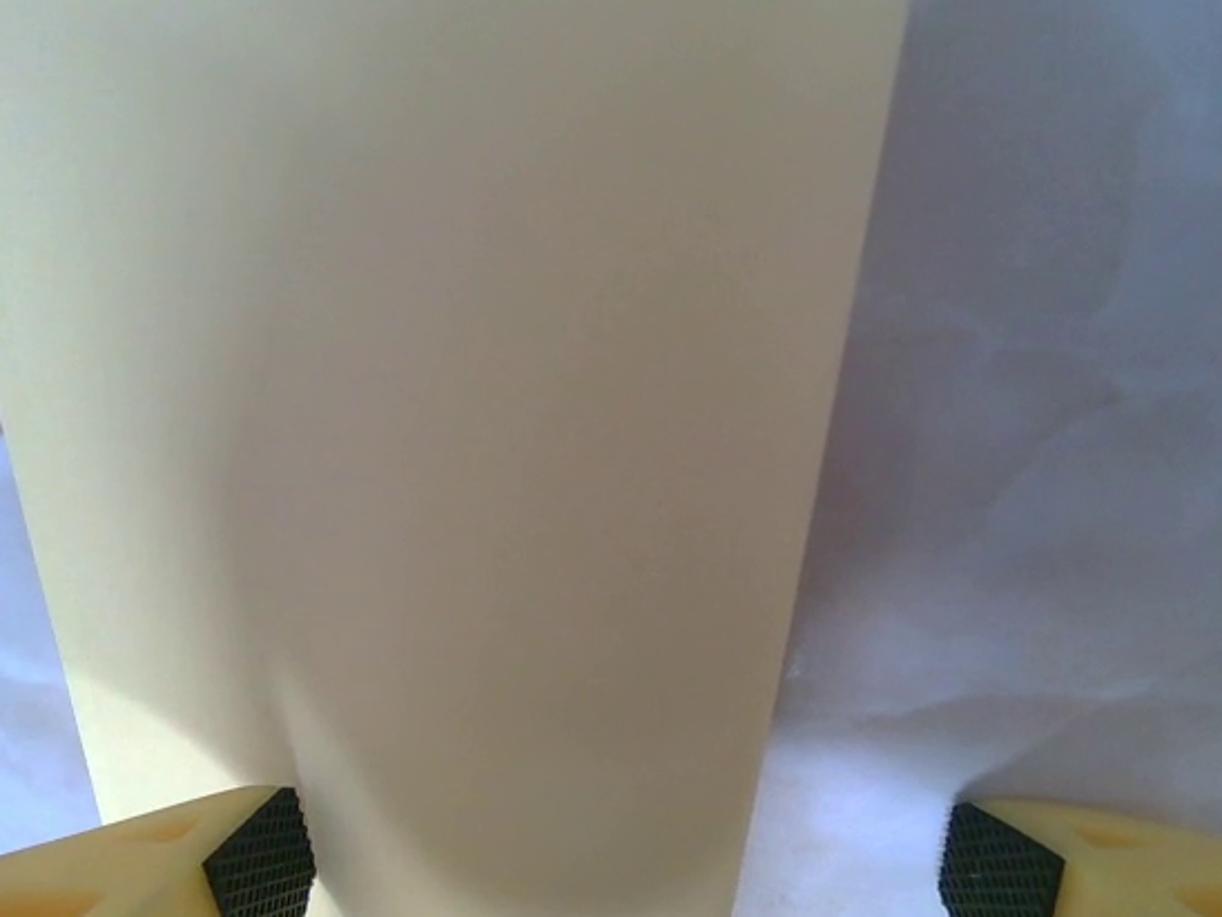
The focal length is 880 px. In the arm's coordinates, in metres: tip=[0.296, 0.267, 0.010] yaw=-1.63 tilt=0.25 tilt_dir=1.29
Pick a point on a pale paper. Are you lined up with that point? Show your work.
Pale paper: at (433, 400)
Where the gripper would land: (648, 801)
Error right in the image ≈ -0.020 m
Error up in the image ≈ 0.045 m
Image right, in the arm's axes = (cos(yaw), sin(yaw)) = (cos(-1.63), sin(-1.63)) = (-0.059, -0.998)
Image up, in the arm's axes = (-sin(yaw), cos(yaw)) = (0.998, -0.059)
Move = error right · image right + error up · image up = -0.020 · (-0.059, -0.998) + 0.045 · (0.998, -0.059) = (0.046, 0.017) m
New position = tip + move = (0.296, 0.267) + (0.046, 0.017) = (0.342, 0.284) m
Distance to move = √(0.046² + 0.017²) = 0.049 m
Lined up (within 0.02 m)? 0.049 ≥ 0.02, so no
